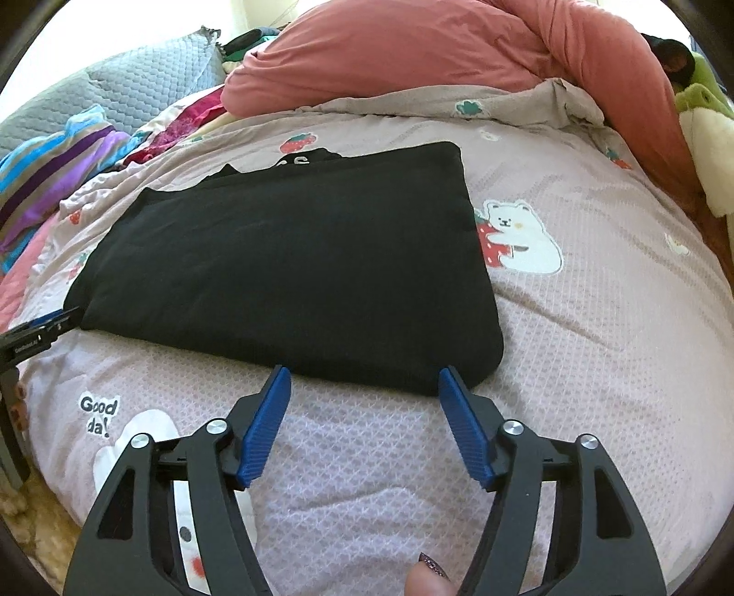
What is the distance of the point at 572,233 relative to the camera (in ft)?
0.566

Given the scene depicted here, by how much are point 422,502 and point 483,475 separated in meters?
0.042

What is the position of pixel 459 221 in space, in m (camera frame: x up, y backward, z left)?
(0.050, -0.165, -0.060)

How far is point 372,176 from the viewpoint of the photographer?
0.699 ft

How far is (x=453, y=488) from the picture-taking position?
3.51 inches

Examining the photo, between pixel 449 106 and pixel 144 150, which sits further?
pixel 144 150

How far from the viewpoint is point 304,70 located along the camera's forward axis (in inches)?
14.51

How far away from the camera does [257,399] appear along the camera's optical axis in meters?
0.089

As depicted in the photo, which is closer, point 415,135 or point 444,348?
point 444,348

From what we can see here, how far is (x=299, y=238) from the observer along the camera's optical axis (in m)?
0.171

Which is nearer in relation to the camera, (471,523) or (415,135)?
(471,523)

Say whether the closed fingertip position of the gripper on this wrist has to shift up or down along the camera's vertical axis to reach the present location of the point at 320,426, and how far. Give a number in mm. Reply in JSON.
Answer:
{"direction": "down", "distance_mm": 19}

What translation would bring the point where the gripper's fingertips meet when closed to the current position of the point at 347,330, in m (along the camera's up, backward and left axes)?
(0.023, -0.003, 0.009)

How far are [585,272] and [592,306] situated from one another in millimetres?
30

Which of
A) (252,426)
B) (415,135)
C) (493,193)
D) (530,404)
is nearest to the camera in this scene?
(252,426)

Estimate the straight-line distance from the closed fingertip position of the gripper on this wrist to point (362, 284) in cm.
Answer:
4.8

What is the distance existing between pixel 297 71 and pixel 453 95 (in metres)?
0.280

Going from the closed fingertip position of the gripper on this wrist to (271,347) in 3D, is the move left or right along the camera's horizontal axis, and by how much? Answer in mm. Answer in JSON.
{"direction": "left", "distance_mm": 47}

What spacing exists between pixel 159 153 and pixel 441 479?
3.052 feet

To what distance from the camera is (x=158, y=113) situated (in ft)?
2.733

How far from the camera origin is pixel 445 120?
343mm

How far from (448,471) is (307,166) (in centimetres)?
26.5

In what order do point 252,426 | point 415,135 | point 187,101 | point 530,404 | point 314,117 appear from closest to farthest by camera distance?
point 252,426
point 530,404
point 415,135
point 314,117
point 187,101

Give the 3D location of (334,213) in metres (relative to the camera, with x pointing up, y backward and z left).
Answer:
(0.059, -0.183, 0.021)

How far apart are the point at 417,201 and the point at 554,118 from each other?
36.2cm

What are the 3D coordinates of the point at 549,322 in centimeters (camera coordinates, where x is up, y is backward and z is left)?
(-1.2, -13.1, -10.2)

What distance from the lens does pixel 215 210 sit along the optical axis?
223 mm
